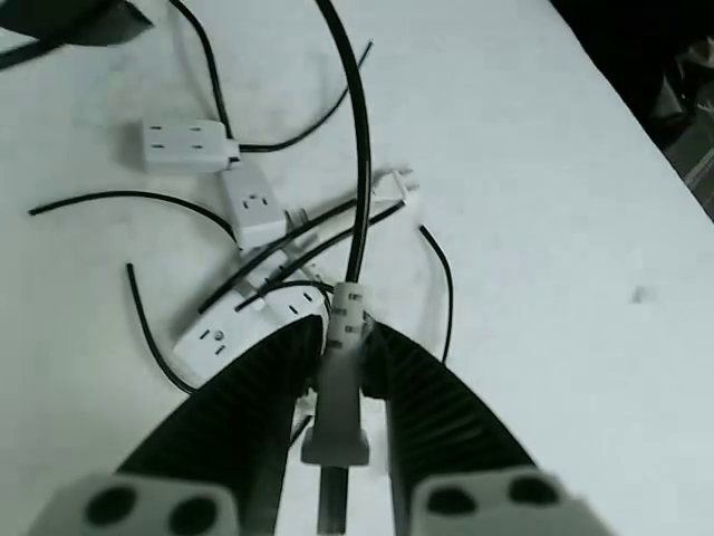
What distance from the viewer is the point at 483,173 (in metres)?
0.385

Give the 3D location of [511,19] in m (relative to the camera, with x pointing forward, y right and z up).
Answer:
(0.422, 0.121, 0.208)

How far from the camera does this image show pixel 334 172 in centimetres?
34.5

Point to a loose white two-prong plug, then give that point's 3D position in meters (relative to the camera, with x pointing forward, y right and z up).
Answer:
[398,188], at (0.348, 0.022, 0.056)

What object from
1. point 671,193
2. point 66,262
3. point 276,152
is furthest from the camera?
point 671,193

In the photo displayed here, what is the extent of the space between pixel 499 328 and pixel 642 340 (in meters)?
0.131

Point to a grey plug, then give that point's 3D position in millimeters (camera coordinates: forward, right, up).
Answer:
[337, 391], at (121, -7, -30)

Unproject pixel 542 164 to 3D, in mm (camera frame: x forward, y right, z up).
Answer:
(405, 141, 83)

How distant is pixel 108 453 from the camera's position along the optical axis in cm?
27.2

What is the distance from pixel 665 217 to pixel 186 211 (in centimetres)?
39.0

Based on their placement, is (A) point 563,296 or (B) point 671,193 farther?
(B) point 671,193

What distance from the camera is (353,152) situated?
35.3 cm

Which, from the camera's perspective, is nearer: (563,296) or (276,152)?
(276,152)

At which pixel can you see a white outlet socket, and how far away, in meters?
[237, 324], 0.299 meters

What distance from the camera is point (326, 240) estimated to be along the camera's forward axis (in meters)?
0.330

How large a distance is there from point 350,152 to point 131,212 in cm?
14.7

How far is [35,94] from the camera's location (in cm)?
29.3

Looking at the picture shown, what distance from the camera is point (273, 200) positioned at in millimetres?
306

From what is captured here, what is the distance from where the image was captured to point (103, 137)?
11.84 inches
